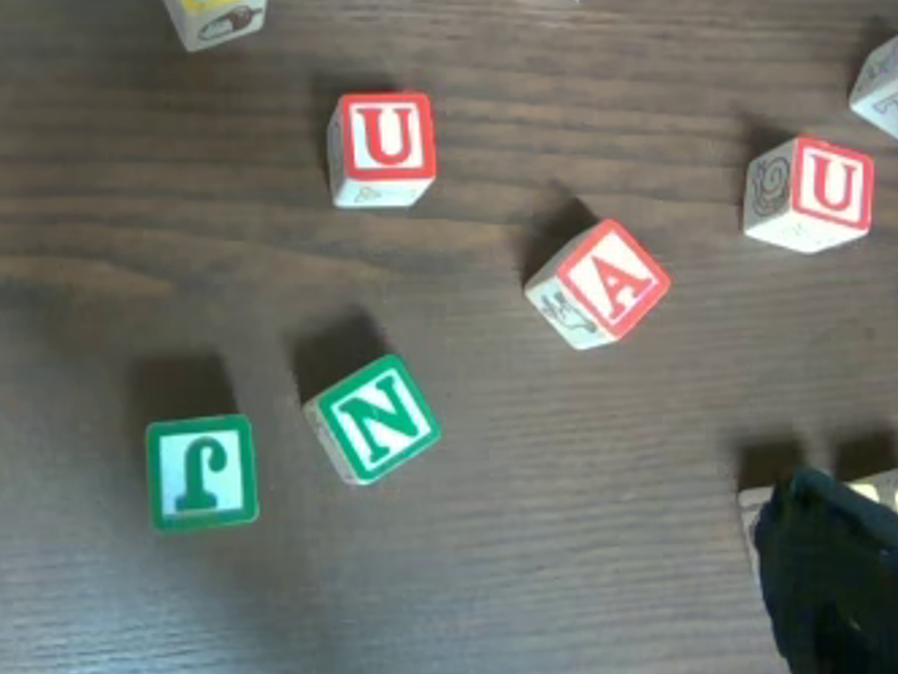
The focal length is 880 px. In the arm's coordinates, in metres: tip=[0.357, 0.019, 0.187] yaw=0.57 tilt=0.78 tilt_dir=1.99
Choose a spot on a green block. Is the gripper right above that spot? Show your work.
Green block: pixel (198, 447)
Spot straight below the gripper: (232, 505)
Offset right in the picture ≈ -0.011 m
Offset up in the picture ≈ 0.016 m
Picture right, in the arm's axes = (cos(yaw), sin(yaw)) = (cos(0.57), sin(0.57)) = (0.842, 0.540)
Picture up, in the arm's axes = (-sin(yaw), cos(yaw)) = (-0.540, 0.842)
Move = offset right * picture right + offset up * picture up = -0.011 * (0.842, 0.540) + 0.016 * (-0.540, 0.842) = (-0.018, 0.008) m
Target = tip + move = (0.357, 0.019) + (-0.018, 0.008) = (0.339, 0.027) m
Length of the move = sqrt((-0.018)^2 + 0.008^2) = 0.01970 m
Lined up (within 0.02 m)? 0.01970 < 0.02, so yes
